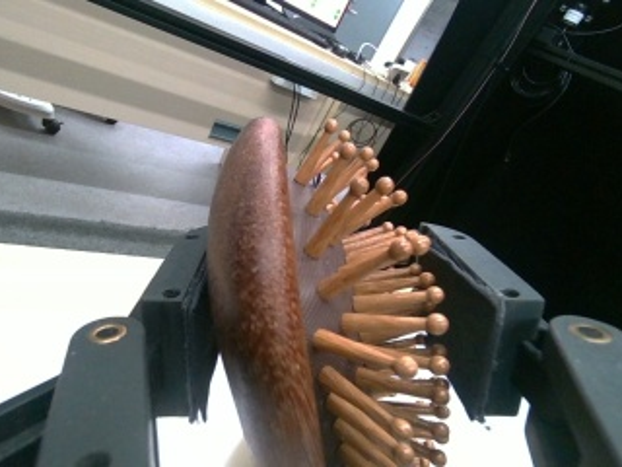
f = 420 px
For this image, is the camera closer to the surface at <69, 125> or not, when compared with the surface at <191, 137>? Reply YES or NO.
Answer:
NO
Compute the norm of the vector from the surface at <306, 22> to the surface at <69, 125>. Give it in metres.
Answer:
1.04
Is the surface at <152, 113> nearer to the camera than the surface at <306, 22>, or the other way round?
Answer:
surface at <152, 113>
Which of the surface at <113, 343> and the surface at <401, 131> is the camera farther from?
Answer:
surface at <401, 131>
From this vantage point, how far off is the surface at <236, 104>? Give it in metres.
Answer:
1.34
Please compute the straight-line distance between the surface at <401, 131> and the surface at <152, 113>. Give it in metres.
Answer:
0.76
